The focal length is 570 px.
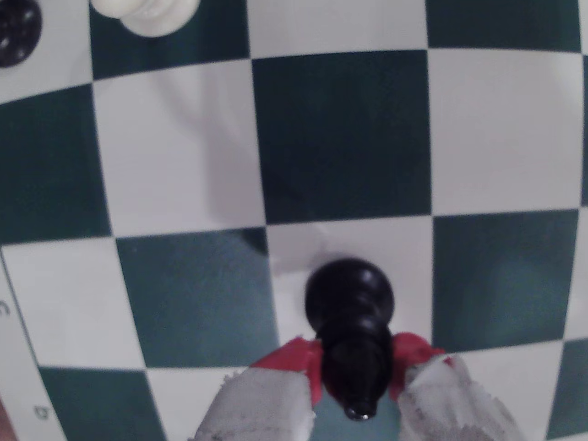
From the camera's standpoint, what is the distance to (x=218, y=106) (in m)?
0.12

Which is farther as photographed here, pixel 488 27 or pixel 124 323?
pixel 124 323

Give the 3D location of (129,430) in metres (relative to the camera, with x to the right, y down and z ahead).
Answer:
(-0.049, 0.061, 0.149)

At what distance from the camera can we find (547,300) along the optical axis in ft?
0.42

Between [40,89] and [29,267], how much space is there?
4.7cm

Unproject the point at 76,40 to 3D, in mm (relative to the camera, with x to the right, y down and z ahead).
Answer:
(-51, -42, 115)

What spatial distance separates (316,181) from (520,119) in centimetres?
4.8

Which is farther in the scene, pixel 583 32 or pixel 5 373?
pixel 5 373

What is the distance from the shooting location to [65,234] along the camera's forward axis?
5.12 inches

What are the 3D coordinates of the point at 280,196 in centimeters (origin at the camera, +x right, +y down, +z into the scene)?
(-0.3, -0.5, 12.4)

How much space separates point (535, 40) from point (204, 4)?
0.237 feet

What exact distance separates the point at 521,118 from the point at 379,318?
0.05 meters

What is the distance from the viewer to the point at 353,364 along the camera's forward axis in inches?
4.19

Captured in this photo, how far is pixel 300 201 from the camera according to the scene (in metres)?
0.12

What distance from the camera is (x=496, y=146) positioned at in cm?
11.7

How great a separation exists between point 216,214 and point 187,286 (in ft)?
0.07

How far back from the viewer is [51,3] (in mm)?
112

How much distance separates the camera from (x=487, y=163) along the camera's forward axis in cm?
11.9

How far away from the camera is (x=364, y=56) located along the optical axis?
0.372ft

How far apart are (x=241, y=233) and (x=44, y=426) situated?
0.318 ft
